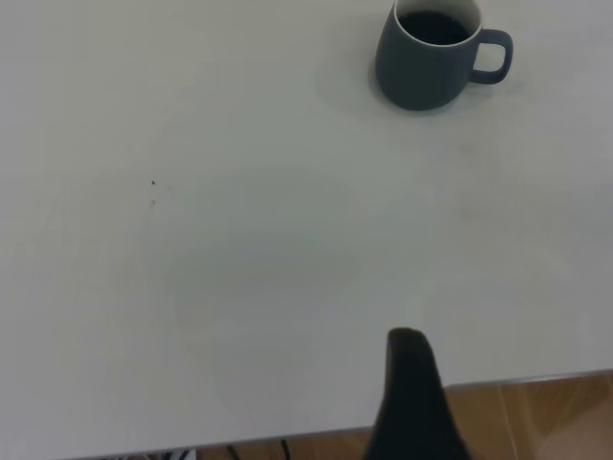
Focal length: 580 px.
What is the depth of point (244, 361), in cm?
47.6
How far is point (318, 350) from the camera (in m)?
0.48
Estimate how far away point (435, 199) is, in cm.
54.4
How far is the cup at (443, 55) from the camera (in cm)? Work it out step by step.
Physical size ≈ 13.3 cm
Endpoints: (375, 55), (512, 55)
Size in pixels = 512 - 375 = 137 px
Depth = focal length * physical size / size in pixels = 580 * 13.3 / 137 = 56.3 cm
